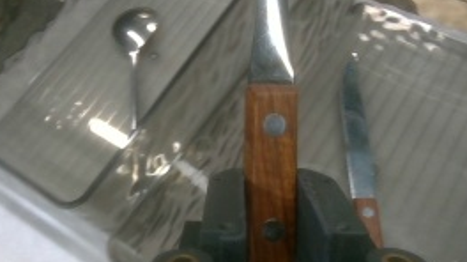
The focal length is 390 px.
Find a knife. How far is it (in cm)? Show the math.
Pixel: (269, 128)
Edges: (244, 173), (296, 173)
Size in the image = 296 − 244 = 52 px
Real size ≈ 1.1 cm
Depth = focal length × real size / size in the image = 390 × 1.1 / 52 = 8.3 cm
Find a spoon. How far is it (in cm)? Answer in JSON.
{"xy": [135, 27], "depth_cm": 30.7}
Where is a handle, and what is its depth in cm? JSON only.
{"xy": [367, 204], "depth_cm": 22.5}
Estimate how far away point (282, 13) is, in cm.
8.7
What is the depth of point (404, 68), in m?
0.271
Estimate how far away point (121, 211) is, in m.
0.205
